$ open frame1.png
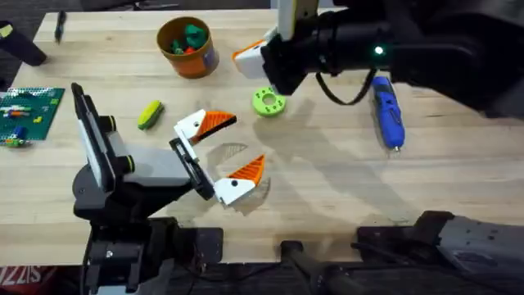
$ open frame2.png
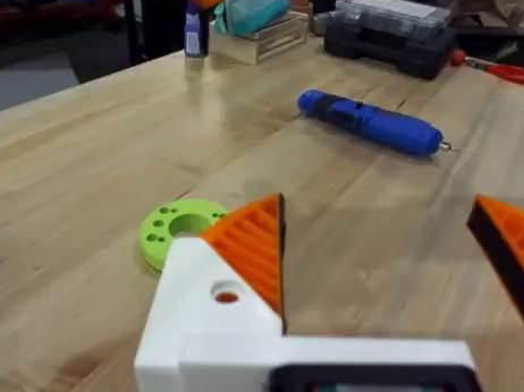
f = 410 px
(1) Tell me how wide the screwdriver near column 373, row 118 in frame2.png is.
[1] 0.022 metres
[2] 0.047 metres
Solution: [2]
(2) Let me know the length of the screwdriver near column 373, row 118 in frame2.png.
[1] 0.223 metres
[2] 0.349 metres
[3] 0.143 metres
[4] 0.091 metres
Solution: [1]
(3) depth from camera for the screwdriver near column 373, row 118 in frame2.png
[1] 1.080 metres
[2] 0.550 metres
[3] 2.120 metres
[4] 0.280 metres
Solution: [2]
